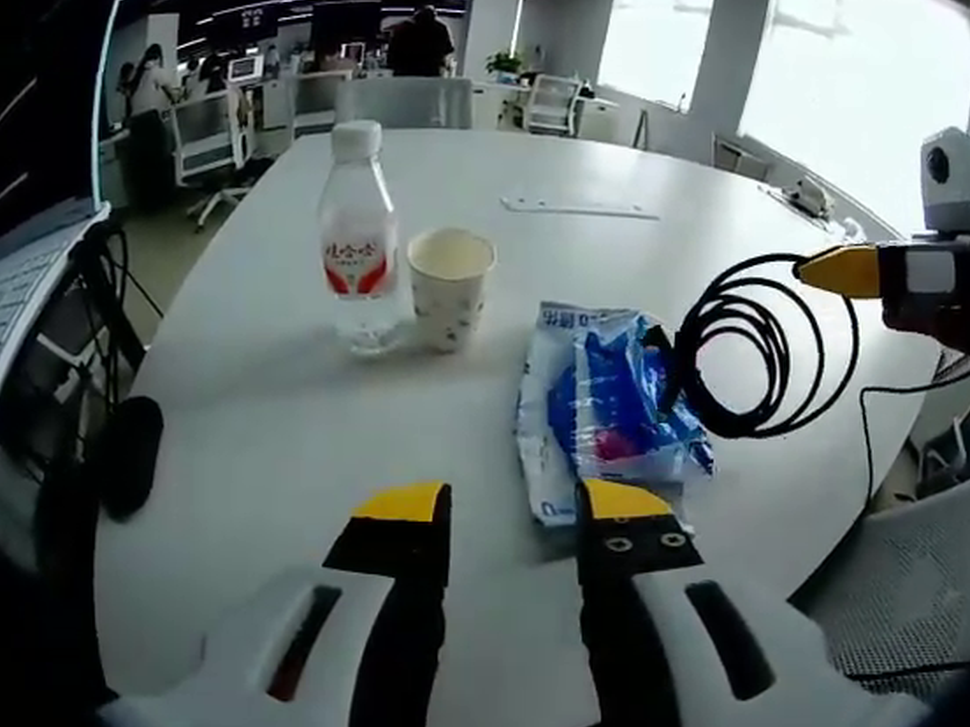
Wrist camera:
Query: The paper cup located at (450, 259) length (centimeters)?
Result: 9.9 centimeters
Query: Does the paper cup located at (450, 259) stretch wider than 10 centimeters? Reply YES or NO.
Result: NO
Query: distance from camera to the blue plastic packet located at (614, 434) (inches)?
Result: 9.2 inches
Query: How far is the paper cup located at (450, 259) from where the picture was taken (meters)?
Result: 0.298 meters
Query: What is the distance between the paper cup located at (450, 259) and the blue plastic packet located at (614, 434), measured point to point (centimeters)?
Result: 18.5 centimeters
